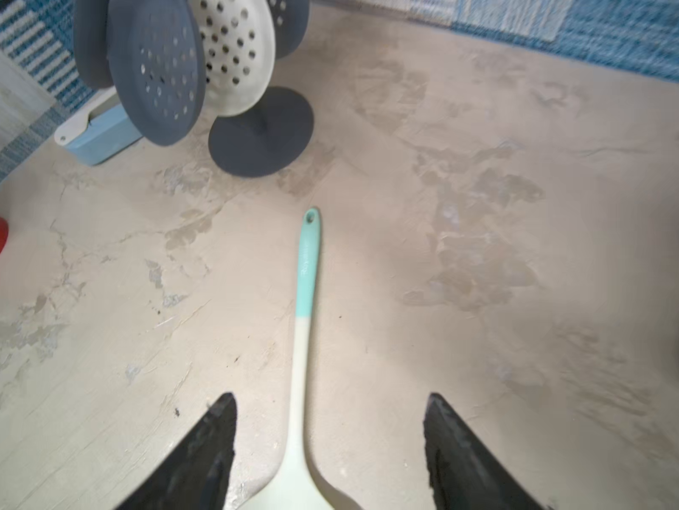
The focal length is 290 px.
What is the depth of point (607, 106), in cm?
30.8
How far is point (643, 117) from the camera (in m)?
0.297
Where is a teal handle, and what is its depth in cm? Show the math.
Pixel: (311, 225)
Edges: (302, 317), (313, 208)
Size in the image = √((313 − 302)² + (317 − 208)²) = 110 px
Physical size ≈ 10.9 cm
Depth = focal length × physical size ÷ size in the image = 290 × 10.9 ÷ 110 = 28.7 cm
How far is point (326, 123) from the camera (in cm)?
36.0
